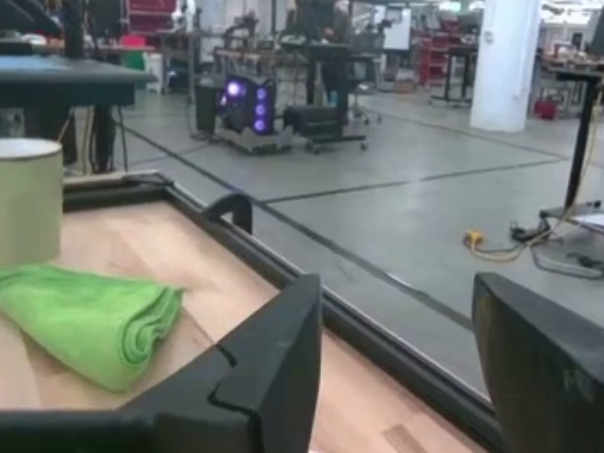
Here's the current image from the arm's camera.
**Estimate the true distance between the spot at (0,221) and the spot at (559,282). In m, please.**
I get 2.547 meters.

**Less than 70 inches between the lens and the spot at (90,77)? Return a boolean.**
true

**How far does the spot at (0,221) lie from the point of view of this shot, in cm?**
About 52.1 centimeters from the camera.

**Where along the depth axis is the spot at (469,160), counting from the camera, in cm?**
480.8 centimeters, roughly.

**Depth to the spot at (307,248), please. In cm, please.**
Close to 282.2 centimeters.

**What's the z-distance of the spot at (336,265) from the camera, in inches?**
Roughly 103.6 inches from the viewpoint.

